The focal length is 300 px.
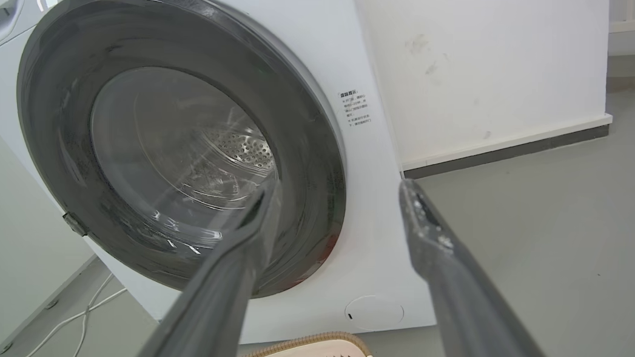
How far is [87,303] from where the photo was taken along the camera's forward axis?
3.970ft

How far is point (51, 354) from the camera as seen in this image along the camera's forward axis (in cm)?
101.5

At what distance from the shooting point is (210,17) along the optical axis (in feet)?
1.008

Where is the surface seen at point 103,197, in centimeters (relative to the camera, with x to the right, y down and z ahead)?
(-36.4, 3.1, 52.1)

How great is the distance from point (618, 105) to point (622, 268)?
33.48 inches

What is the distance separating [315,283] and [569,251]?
599mm

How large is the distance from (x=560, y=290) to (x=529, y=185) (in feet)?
1.278

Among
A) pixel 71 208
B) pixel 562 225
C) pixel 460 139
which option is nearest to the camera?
pixel 71 208

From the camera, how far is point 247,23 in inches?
12.71

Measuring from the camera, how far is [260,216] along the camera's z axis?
0.095m

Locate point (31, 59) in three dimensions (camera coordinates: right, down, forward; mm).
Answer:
(-366, -153, 381)

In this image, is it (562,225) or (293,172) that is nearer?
(293,172)

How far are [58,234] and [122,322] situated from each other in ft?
1.804

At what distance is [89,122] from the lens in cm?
45.9

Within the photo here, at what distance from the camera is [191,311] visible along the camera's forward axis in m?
0.066

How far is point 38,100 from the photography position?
42.1 cm

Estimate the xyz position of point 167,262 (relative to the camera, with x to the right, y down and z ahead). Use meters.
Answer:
(-0.273, 0.153, 0.560)

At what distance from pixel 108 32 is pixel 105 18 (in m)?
0.017

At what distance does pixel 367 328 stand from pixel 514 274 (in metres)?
0.364

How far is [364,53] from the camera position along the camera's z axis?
13.75 inches

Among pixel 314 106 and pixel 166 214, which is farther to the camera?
pixel 166 214

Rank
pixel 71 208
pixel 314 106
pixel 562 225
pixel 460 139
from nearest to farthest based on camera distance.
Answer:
pixel 314 106 → pixel 71 208 → pixel 562 225 → pixel 460 139

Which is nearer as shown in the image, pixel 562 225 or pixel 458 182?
pixel 562 225
